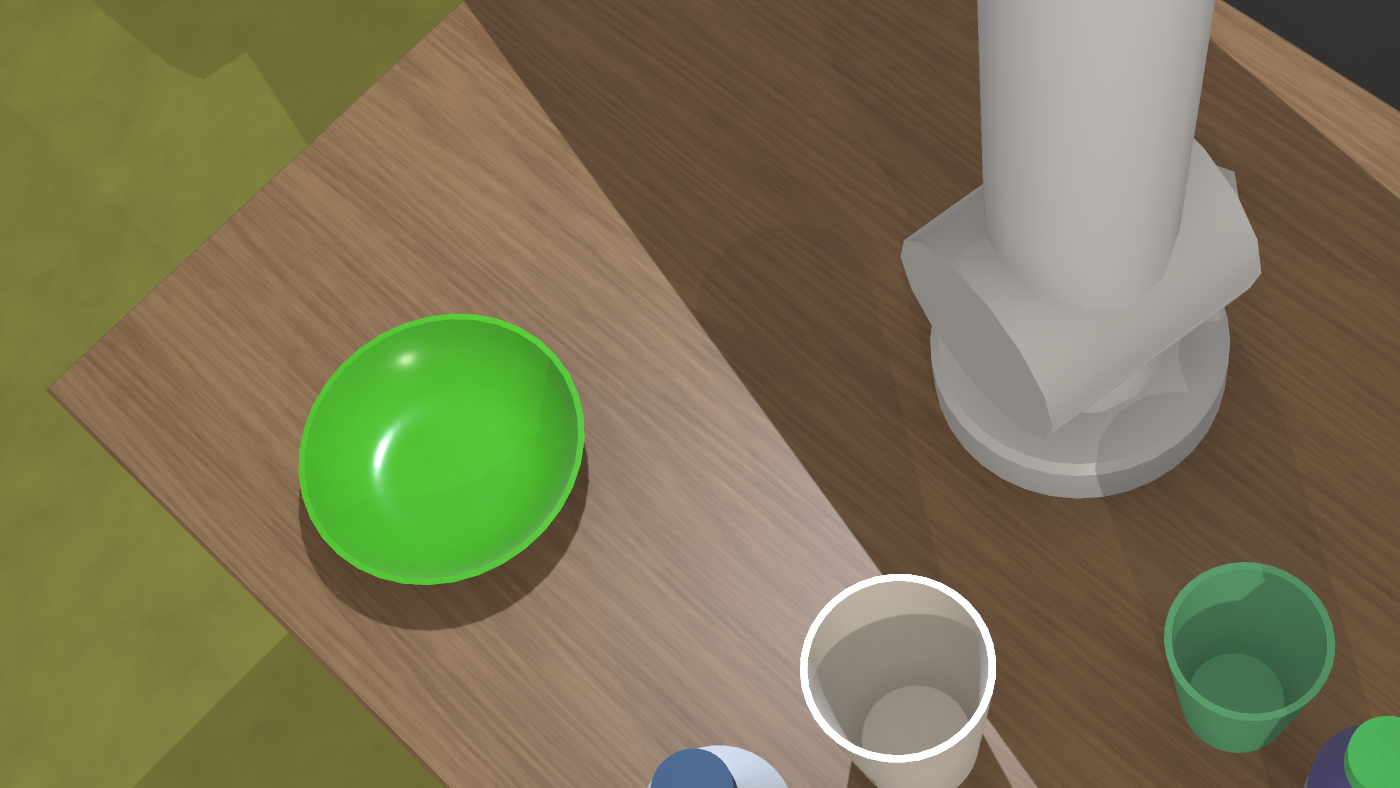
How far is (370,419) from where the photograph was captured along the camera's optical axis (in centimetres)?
102.8

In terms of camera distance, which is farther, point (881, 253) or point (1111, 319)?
point (881, 253)

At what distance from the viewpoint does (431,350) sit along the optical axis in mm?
1030

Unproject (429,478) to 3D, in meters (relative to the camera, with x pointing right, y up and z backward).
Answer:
(-0.130, -0.041, -1.017)

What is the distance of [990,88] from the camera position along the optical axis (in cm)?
73.5

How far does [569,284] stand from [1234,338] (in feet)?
1.062

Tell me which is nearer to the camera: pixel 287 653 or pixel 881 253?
pixel 881 253

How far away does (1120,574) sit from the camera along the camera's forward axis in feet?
3.100

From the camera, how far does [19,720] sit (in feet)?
5.872

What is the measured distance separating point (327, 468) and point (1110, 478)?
0.368m

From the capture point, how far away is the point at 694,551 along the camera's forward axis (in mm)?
983

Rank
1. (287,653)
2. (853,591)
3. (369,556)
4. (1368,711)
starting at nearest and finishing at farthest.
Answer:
1. (853,591)
2. (1368,711)
3. (369,556)
4. (287,653)

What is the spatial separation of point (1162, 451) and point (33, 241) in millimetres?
1362

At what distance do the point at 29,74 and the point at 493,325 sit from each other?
1.235 metres

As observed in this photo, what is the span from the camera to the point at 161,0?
209.1cm

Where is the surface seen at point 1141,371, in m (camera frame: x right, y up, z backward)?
(0.193, 0.010, -0.923)

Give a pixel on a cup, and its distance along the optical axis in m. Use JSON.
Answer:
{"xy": [901, 680], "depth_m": 0.929}

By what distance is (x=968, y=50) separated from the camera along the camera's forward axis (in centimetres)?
107.3
